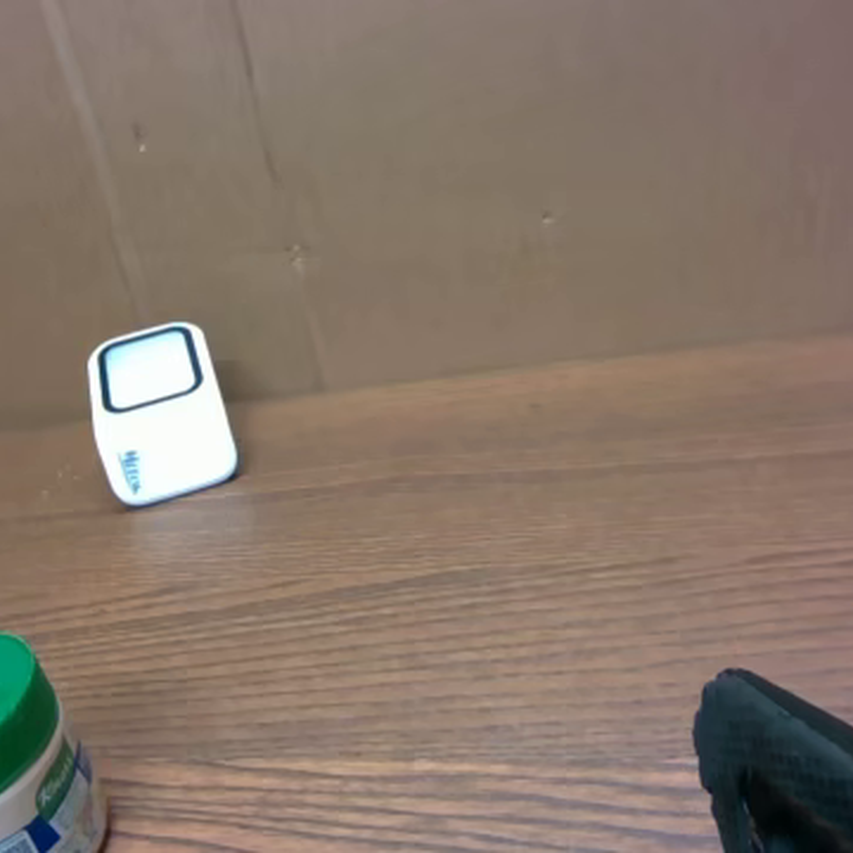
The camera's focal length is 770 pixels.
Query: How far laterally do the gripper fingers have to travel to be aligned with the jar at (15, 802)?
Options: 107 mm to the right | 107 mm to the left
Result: 107 mm to the left
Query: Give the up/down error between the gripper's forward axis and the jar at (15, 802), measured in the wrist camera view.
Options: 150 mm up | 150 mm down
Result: 150 mm down
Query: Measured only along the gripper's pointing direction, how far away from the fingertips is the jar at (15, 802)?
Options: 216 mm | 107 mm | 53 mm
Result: 107 mm
